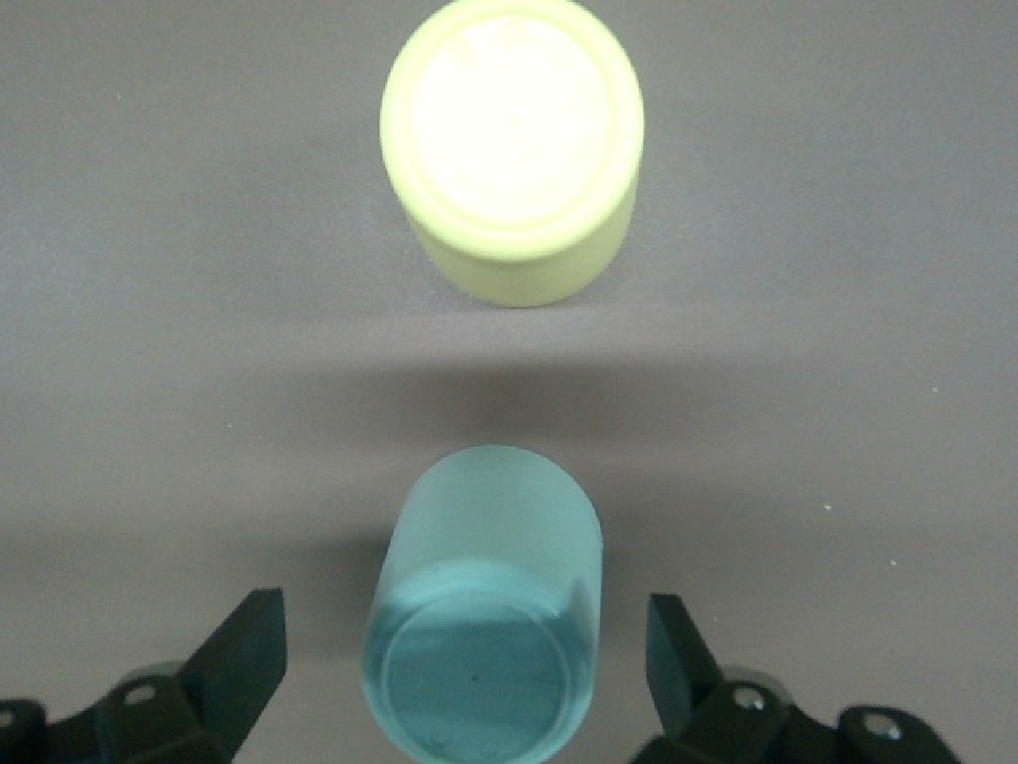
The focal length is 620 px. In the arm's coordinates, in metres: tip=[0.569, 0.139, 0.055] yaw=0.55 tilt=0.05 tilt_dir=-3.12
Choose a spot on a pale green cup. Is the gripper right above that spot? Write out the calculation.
Pale green cup: at (485, 619)
Spot straight below the gripper: (472, 608)
Error right in the picture ≈ 0.006 m
Error up in the picture ≈ 0.009 m
Picture right, in the arm's axes = (cos(yaw), sin(yaw)) = (cos(0.55), sin(0.55)) = (0.853, 0.523)
Picture up, in the arm's axes = (-sin(yaw), cos(yaw)) = (-0.523, 0.853)
Move = error right × picture right + error up × picture up = 0.006 × (0.853, 0.523) + 0.009 × (-0.523, 0.853) = (0.000, 0.011) m
Goal = tip + move = (0.569, 0.139) + (0.000, 0.011) = (0.569, 0.150) m
Length of the move = √(0.000² + 0.011²) = 0.011 m
Lined up (within 0.02 m)? 0.011 < 0.02, so yes
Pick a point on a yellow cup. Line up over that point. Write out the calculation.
Yellow cup: at (512, 147)
Spot straight below the gripper: (472, 608)
Error right in the picture ≈ 0.014 m
Error up in the picture ≈ 0.112 m
Picture right, in the arm's axes = (cos(yaw), sin(yaw)) = (cos(0.55), sin(0.55)) = (0.853, 0.523)
Picture up, in the arm's axes = (-sin(yaw), cos(yaw)) = (-0.523, 0.853)
Move = error right × picture right + error up × picture up = 0.014 × (0.853, 0.523) + 0.112 × (-0.523, 0.853) = (-0.047, 0.103) m
Goal = tip + move = (0.569, 0.139) + (-0.047, 0.103) = (0.522, 0.242) m
Length of the move = √((-0.047)² + 0.103²) = 0.113 m
Lined up already (within 0.02 m)? 0.113 ≥ 0.02, so no
